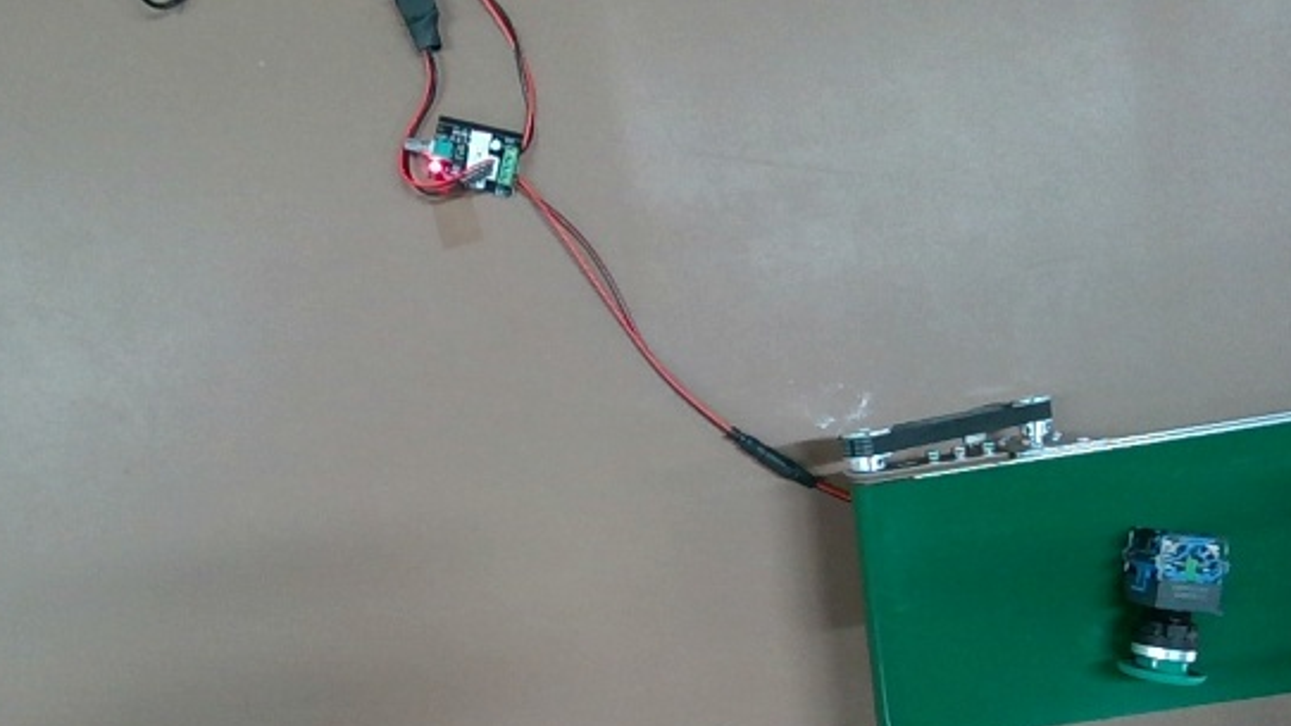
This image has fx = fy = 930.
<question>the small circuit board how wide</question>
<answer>0.035 m</answer>
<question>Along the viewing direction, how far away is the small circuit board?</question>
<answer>0.517 m</answer>
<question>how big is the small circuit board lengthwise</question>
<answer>0.049 m</answer>
